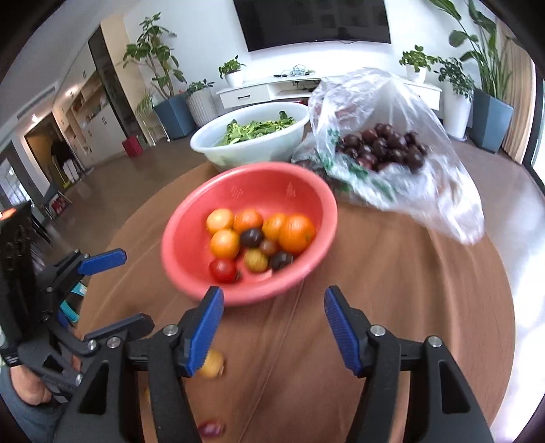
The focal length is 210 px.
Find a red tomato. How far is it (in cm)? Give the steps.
Pixel: (223, 270)
Opposite edges: (210, 271), (237, 271)
Size in the image = 237 − 210 = 27 px
Physical size ≈ 2.9 cm
Depth = focal length × physical size ÷ size in the image = 210 × 2.9 ÷ 27 = 22.6 cm
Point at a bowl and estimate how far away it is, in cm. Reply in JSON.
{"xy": [273, 290], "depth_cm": 15.6}
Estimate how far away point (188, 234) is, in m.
0.25
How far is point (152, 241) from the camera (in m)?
0.31
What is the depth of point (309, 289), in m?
0.21
